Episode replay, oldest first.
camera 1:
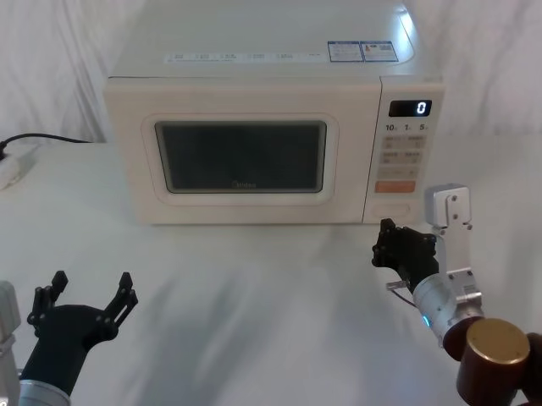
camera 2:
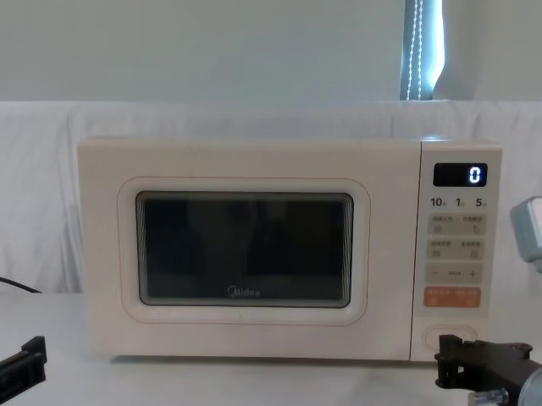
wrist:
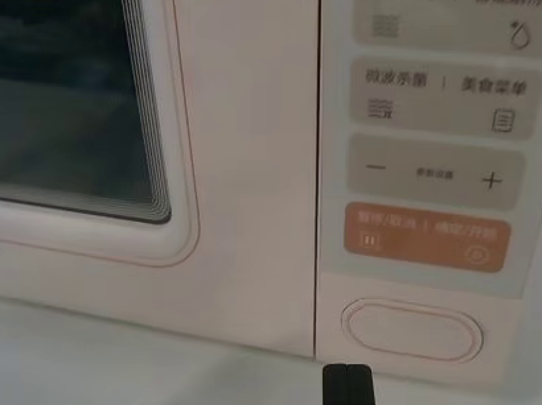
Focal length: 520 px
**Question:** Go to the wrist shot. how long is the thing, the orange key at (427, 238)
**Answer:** 5.8 centimeters.

